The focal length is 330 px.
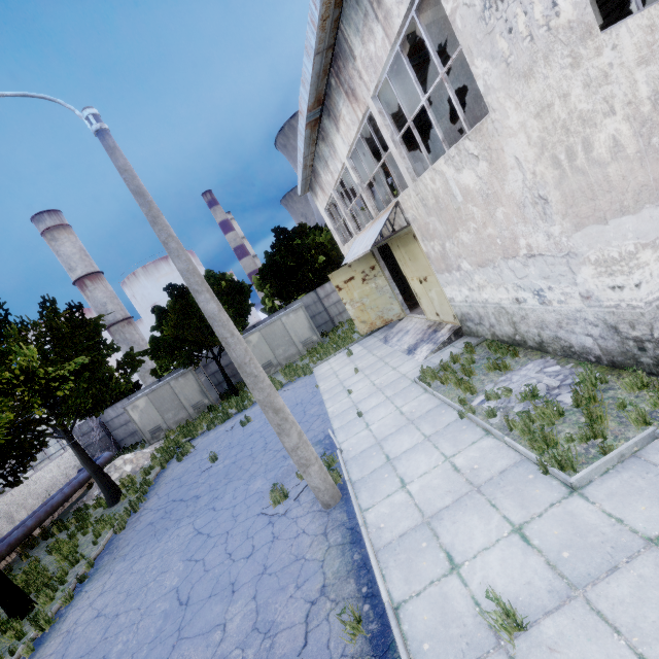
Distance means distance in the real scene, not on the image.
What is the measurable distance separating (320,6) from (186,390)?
22.0m

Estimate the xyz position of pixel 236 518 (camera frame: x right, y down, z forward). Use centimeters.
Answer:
(-245, 496, 866)

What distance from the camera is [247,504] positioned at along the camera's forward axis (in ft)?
29.6

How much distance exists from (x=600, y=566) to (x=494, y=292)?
21.1ft

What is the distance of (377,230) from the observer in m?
11.5

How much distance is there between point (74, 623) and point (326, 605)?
24.9ft

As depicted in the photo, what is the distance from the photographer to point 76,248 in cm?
6625

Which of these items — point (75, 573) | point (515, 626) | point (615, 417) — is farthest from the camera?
point (75, 573)

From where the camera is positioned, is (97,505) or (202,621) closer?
(202,621)

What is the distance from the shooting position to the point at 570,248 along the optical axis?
233 inches

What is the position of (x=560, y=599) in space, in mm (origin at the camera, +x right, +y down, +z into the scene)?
(2546, 2977, 3629)

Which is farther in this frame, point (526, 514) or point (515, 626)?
point (526, 514)

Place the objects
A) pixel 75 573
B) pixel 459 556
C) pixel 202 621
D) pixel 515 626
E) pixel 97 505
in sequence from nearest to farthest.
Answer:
pixel 515 626
pixel 459 556
pixel 202 621
pixel 75 573
pixel 97 505

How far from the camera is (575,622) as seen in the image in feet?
11.2

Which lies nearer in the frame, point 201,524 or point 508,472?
point 508,472

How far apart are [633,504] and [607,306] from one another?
3.34 meters

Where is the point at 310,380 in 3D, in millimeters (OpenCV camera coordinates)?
(-996, 2666, 17234)

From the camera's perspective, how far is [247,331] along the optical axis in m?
27.2

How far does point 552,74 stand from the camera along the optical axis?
4727 mm

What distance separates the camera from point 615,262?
5301 mm

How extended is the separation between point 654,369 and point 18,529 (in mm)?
23160

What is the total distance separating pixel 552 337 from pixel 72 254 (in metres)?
82.2

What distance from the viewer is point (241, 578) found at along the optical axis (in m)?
6.53
